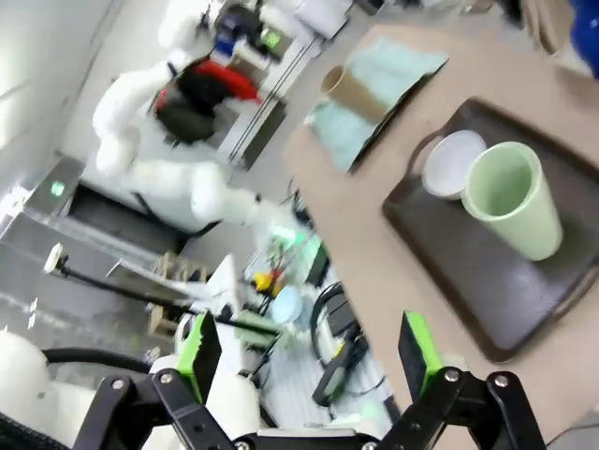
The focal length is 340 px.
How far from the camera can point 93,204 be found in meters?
4.593

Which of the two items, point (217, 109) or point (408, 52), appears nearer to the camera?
point (408, 52)

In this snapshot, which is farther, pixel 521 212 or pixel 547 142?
pixel 547 142

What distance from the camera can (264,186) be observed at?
11.624 feet

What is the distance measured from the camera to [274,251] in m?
1.166

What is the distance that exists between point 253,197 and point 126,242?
442.9 centimetres

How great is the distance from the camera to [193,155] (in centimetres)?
460.7

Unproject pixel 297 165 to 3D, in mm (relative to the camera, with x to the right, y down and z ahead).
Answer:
(-22, -217, 1078)

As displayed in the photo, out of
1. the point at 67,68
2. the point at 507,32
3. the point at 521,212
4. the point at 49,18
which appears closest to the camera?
the point at 521,212

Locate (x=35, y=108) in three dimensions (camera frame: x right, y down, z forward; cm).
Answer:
(-274.9, -127.2, 252.3)

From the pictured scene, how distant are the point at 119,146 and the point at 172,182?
0.652ft

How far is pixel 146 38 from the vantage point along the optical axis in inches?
134.41

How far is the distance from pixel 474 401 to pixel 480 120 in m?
0.577

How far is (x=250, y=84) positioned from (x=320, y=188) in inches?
148.01

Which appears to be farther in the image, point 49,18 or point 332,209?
point 49,18

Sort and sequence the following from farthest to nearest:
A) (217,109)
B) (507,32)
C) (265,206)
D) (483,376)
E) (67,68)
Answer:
(217,109) > (67,68) > (507,32) > (265,206) > (483,376)

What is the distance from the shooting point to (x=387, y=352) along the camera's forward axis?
53.0cm

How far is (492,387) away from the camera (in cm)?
9.5

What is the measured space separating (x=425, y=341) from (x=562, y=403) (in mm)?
337

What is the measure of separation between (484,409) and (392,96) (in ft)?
2.650

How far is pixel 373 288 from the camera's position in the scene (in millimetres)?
615

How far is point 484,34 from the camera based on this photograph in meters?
1.733

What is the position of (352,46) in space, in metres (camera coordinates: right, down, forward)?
(0.519, -2.001, 3.254)
